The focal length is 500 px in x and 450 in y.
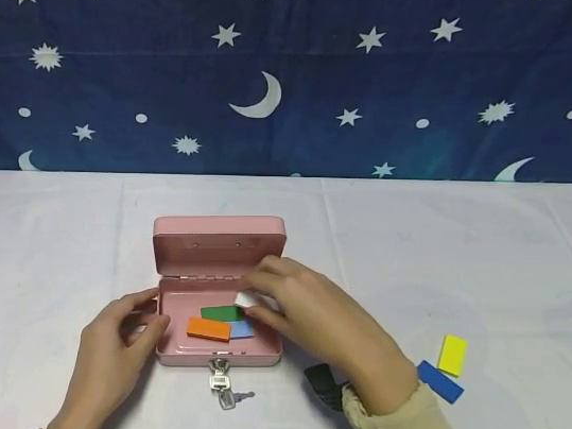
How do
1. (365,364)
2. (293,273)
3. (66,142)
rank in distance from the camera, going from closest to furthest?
(365,364) < (293,273) < (66,142)

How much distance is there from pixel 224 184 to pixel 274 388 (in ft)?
0.984

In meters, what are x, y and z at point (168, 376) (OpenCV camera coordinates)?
(-0.117, 0.183, 0.487)

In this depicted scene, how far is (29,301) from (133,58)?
1.056 feet

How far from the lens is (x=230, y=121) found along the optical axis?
607mm

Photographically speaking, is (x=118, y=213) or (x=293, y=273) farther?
(x=118, y=213)

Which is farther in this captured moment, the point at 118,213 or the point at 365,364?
the point at 118,213

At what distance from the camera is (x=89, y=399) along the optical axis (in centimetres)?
38.8

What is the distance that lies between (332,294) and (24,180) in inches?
17.60

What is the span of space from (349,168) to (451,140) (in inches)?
4.77

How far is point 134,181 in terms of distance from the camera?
2.089ft

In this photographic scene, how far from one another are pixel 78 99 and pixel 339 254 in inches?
14.60

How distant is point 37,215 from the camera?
57.7 centimetres

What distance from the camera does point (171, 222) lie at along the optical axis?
46.4 centimetres

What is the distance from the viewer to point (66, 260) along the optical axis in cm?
54.7

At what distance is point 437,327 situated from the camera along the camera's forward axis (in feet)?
1.879

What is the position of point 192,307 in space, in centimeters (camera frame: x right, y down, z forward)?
(-10.1, 11.3, 53.1)

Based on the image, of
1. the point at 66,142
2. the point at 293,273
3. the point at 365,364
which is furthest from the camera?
the point at 66,142

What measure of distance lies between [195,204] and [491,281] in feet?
1.147

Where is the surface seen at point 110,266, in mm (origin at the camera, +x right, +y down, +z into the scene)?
(-203, 68, 554)

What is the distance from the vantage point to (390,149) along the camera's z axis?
0.677 m

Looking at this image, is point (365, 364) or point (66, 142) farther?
point (66, 142)

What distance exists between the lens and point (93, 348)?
0.420 meters
